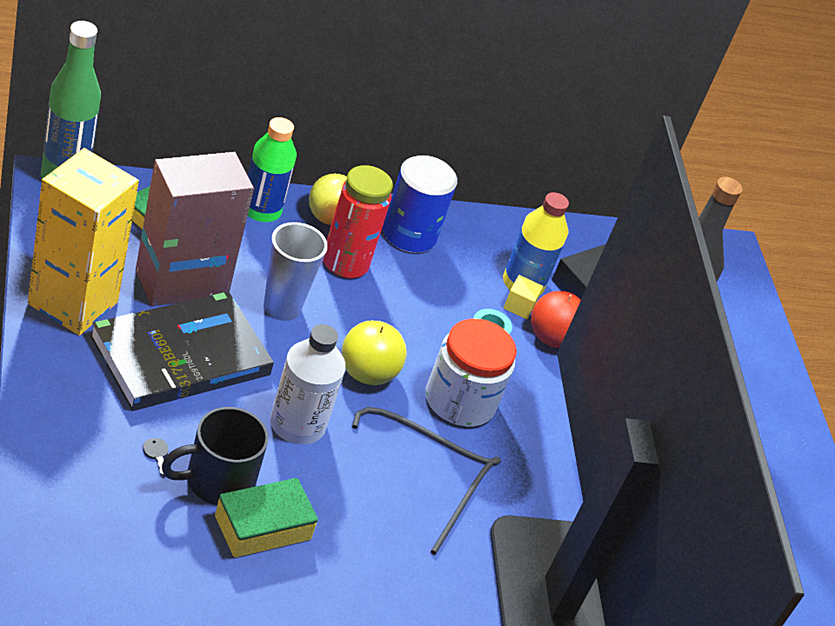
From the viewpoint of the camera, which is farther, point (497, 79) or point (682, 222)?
point (497, 79)

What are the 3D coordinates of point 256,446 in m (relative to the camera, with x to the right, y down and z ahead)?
(-0.176, 0.146, 1.802)

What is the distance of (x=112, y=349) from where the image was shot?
187.5 centimetres

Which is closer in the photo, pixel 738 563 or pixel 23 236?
pixel 738 563

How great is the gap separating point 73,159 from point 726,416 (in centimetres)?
79.1

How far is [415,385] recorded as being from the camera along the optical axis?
6.505 feet

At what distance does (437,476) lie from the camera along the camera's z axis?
1.891 m

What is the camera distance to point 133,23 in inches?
92.67

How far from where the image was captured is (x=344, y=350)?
1.935 meters

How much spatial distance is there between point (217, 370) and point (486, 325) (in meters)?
0.318

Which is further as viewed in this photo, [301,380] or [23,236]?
[23,236]

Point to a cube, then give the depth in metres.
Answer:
[523, 296], 2.091 metres

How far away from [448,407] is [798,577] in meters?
0.690

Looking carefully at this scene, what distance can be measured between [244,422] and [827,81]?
2.937 m

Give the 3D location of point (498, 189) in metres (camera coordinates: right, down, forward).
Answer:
(0.132, -0.200, 2.676)

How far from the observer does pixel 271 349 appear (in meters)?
1.967

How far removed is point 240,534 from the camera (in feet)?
5.641

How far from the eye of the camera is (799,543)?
1.956 meters
